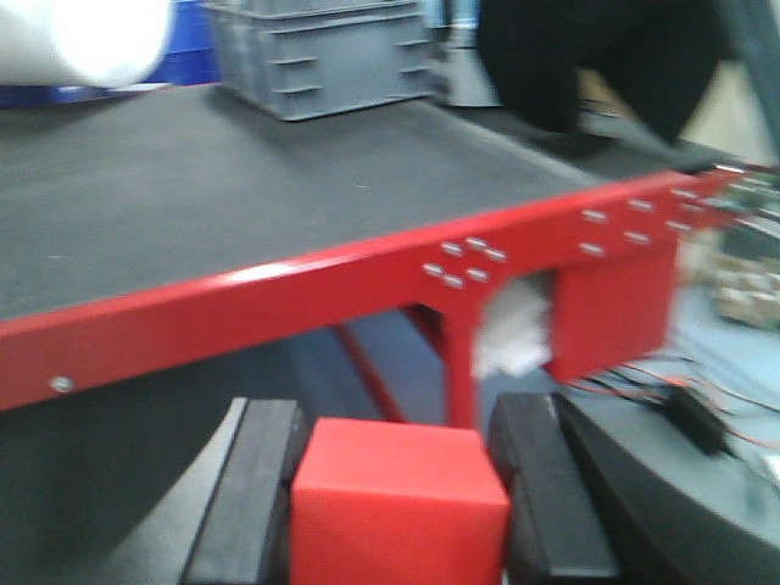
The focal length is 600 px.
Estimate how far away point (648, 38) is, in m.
0.900
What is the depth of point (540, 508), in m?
0.085
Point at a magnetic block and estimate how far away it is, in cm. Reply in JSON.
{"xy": [400, 500], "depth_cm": 9.4}
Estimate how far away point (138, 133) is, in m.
1.432
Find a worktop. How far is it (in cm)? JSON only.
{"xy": [183, 183], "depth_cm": 107.7}
